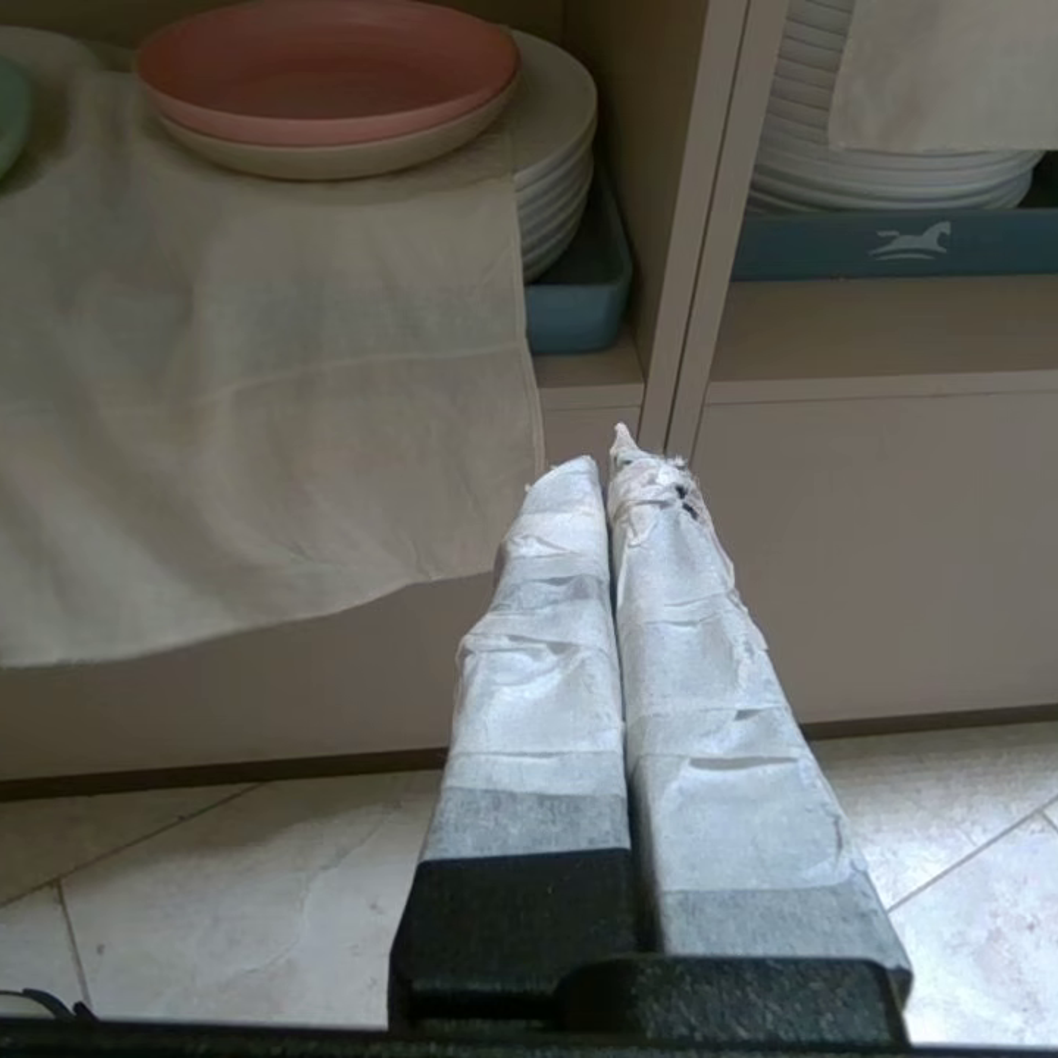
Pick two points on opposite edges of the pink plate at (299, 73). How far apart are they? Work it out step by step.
Real size: about 18.6 cm
Edges: (137, 73), (515, 73)
Size in pixels = 515 - 137 = 378 px
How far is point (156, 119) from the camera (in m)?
0.48
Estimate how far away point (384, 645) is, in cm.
62.4
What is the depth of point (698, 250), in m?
0.41
